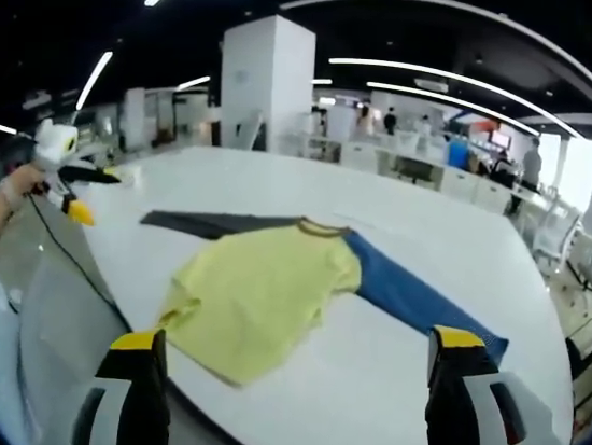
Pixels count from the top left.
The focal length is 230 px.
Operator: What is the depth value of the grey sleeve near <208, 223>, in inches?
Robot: 22.4 in.
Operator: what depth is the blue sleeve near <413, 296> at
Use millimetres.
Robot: 360 mm.
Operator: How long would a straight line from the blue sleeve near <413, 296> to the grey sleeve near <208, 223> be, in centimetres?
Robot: 50.8 cm.
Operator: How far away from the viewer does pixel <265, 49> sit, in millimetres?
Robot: 2413 mm.
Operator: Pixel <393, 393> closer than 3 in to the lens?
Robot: No.
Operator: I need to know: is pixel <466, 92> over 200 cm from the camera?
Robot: Yes.
